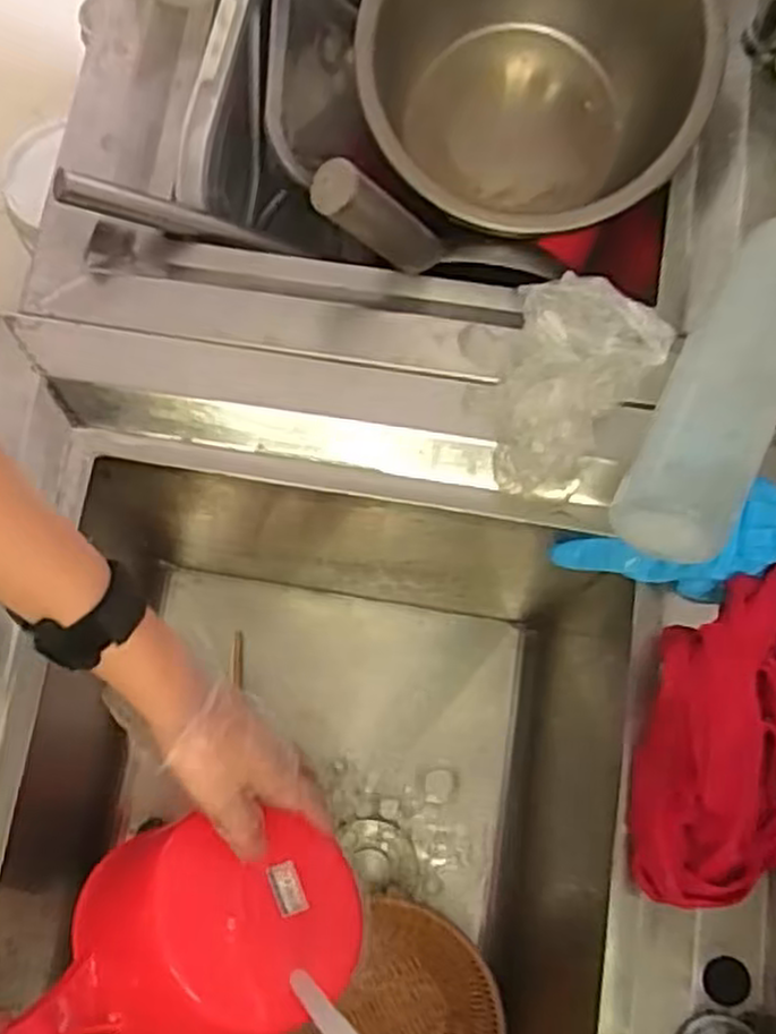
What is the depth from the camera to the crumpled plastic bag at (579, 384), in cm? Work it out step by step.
Edge pixels: (606, 279), (541, 499)
Real size across the line of sight ≈ 14.9 cm
Size in pixels = √((606 - 541)² + (499 - 279)²) = 229 px
Focal length ≈ 840 px
Depth = focal length · real size / size in pixels = 840 · 14.9 / 229 = 54.7 cm
